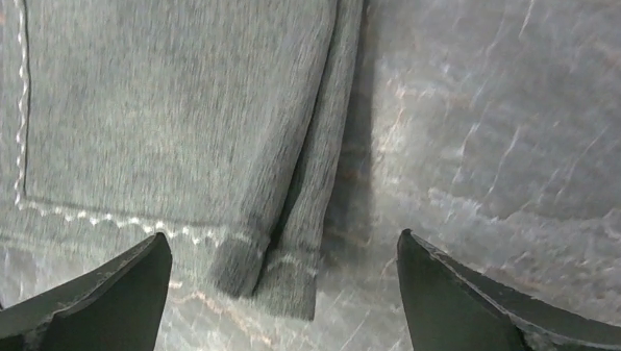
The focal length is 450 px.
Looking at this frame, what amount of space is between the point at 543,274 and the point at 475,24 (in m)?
0.098

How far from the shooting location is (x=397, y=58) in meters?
0.192

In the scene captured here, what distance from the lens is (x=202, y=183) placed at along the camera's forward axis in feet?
0.759

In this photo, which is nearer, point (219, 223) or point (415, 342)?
point (415, 342)

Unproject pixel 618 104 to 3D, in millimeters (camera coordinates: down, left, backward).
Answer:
(-24, -105, -160)

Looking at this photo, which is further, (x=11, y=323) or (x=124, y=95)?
(x=124, y=95)

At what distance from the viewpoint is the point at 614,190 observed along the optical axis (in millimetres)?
159

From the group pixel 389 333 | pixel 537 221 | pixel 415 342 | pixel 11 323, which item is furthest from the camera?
pixel 389 333

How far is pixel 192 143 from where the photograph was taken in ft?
0.770

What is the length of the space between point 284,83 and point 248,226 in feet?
0.210

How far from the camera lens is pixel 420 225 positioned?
18.6cm

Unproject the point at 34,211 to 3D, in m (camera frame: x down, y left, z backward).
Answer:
(0.024, 0.184, -0.289)

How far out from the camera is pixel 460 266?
116 millimetres

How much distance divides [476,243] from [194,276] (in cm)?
14.0

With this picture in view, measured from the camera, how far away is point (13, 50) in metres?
0.302

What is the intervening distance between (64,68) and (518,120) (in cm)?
26.2

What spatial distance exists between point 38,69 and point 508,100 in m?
0.284

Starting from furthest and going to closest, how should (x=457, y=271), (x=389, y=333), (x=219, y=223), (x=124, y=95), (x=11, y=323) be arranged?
(x=124, y=95) → (x=219, y=223) → (x=389, y=333) → (x=457, y=271) → (x=11, y=323)

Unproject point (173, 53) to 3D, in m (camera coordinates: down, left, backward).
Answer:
(-0.066, 0.074, -0.242)

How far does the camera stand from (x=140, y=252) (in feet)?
0.393

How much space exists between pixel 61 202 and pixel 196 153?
0.112 metres

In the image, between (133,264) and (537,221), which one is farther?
(537,221)

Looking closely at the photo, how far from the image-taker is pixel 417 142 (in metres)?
0.187
